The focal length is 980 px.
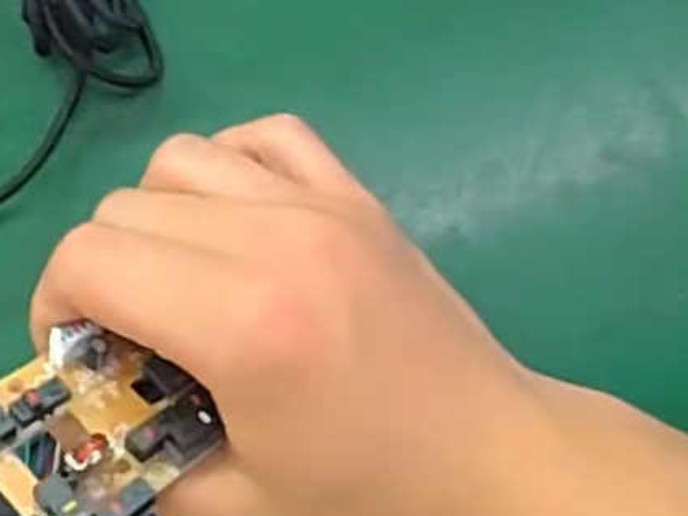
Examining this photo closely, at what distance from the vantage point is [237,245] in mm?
210

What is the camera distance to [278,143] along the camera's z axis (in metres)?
0.26

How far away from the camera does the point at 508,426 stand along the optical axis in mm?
227

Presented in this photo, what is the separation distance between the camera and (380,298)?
8.64 inches

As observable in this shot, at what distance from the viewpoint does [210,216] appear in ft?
0.72

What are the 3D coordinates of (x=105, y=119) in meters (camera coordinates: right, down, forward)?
(-0.067, -0.039, 0.273)

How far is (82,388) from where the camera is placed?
22.7 centimetres

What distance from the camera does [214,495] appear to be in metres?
0.22

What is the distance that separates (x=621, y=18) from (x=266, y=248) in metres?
0.15

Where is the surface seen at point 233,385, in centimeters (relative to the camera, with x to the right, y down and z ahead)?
(-2.3, 2.6, 20.2)

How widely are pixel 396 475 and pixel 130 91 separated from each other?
0.13 metres

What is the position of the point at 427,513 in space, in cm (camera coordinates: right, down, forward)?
(1.8, 5.7, 21.8)

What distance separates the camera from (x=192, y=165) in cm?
24.2

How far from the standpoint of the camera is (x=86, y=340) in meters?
0.23
